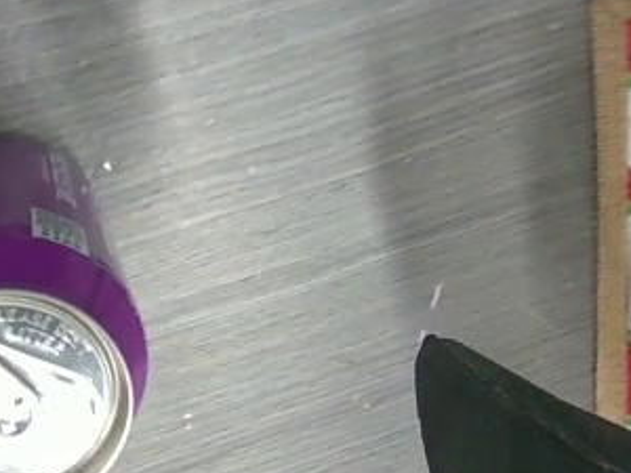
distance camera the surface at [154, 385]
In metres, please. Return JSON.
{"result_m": 0.299}
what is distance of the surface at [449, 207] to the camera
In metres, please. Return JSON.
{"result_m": 0.316}
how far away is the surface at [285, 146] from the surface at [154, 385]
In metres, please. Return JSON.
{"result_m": 0.100}
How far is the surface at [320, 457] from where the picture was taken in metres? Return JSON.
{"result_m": 0.336}
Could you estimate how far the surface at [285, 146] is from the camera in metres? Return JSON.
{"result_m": 0.285}
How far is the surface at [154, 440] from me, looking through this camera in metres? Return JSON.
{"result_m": 0.307}
